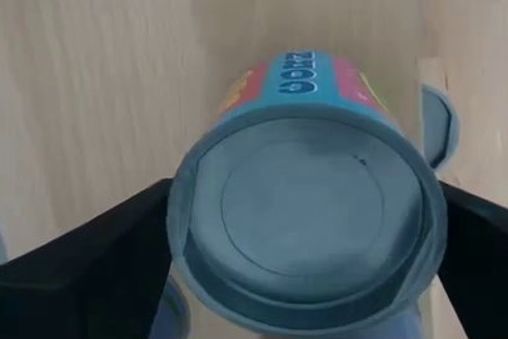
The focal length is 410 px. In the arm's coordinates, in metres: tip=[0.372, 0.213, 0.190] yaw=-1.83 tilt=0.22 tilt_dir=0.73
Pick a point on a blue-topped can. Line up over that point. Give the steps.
Blue-topped can: pixel (303, 208)
Spot straight below the gripper: (301, 193)
Offset right in the picture ≈ 0.002 m
Offset up in the picture ≈ 0.004 m
Picture right, in the arm's axes = (cos(yaw), sin(yaw)) = (cos(-1.83), sin(-1.83)) = (-0.256, -0.967)
Picture up, in the arm's axes = (-sin(yaw), cos(yaw)) = (0.967, -0.256)
Move = offset right × picture right + offset up × picture up = 0.002 × (-0.256, -0.967) + 0.004 × (0.967, -0.256) = (0.003, -0.003) m
Target = tip + move = (0.372, 0.213) + (0.003, -0.003) = (0.375, 0.210) m
Length of the move = √(0.003² + (-0.003)²) = 0.004 m
Lined up before the move (within 0.02 m)? 0.004 < 0.02, so yes
